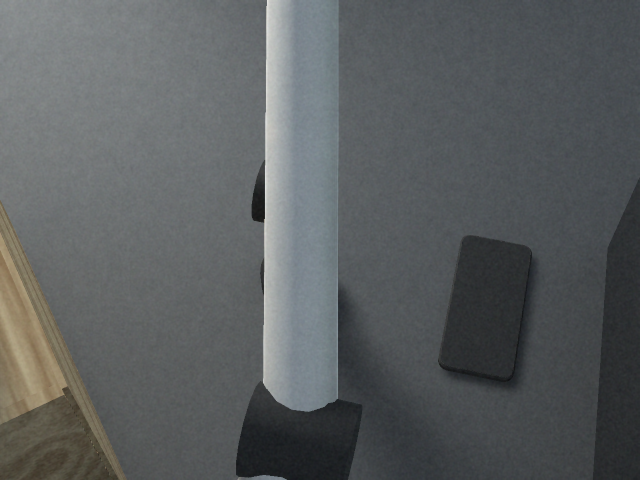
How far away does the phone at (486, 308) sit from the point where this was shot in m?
1.020 meters.
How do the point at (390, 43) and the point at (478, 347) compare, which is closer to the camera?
The point at (478, 347).
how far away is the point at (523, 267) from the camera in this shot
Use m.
1.042 meters.
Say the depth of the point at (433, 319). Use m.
1.024 meters.
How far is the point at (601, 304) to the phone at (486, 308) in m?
0.112 meters.
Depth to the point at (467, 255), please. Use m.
1.049 meters.
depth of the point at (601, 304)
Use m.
1.031 meters.
